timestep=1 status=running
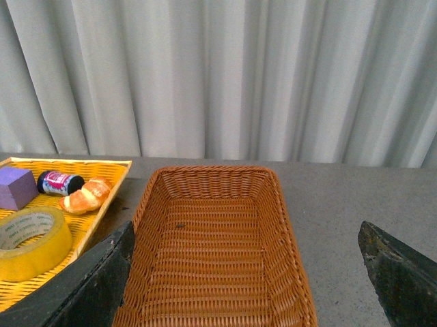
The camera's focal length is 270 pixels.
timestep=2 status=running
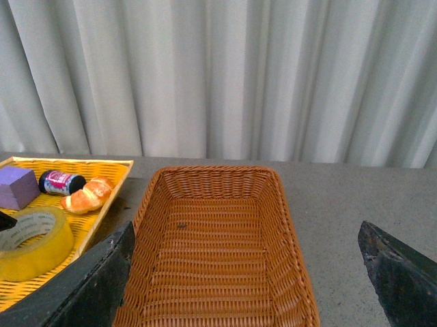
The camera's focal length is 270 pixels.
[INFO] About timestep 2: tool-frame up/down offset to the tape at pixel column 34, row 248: down by 221mm
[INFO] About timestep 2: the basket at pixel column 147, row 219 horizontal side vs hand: left
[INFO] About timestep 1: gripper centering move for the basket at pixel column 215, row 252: left by 14mm; down by 265mm
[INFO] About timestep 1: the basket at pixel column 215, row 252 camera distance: 432mm
